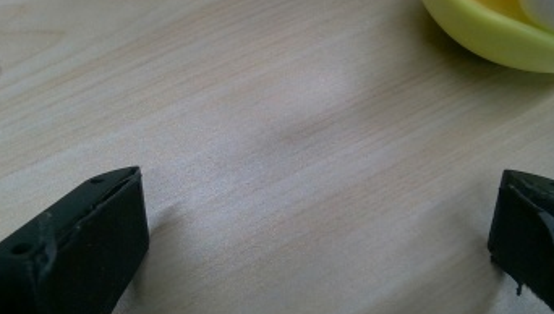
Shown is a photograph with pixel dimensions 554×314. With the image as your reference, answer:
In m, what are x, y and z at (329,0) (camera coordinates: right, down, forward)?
(0.021, -0.061, 0.137)

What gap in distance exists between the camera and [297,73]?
0.403ft

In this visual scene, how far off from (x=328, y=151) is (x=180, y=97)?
53mm

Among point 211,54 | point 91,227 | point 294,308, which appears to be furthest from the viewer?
point 211,54

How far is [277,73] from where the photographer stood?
0.123m

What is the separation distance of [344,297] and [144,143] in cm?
7.5

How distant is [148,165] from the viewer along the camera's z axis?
109 mm

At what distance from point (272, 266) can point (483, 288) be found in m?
0.057

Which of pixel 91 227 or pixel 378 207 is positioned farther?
pixel 378 207

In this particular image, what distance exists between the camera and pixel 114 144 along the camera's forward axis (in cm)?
11.3

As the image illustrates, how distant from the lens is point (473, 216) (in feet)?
0.327

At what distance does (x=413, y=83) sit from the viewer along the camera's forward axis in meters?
0.120

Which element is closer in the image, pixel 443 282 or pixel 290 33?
pixel 443 282

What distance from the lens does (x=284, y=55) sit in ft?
0.414

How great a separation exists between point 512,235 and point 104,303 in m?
0.088

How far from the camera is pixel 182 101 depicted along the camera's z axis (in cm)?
11.9

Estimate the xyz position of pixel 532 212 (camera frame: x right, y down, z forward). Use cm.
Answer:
(5.3, 1.2, 7.1)

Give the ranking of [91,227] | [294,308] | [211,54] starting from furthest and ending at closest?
[211,54]
[294,308]
[91,227]

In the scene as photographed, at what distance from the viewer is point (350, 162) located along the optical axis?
0.353 ft

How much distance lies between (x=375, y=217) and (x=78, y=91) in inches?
4.18

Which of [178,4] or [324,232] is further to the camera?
[178,4]

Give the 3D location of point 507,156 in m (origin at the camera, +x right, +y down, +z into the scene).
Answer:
(0.072, 0.000, 0.107)
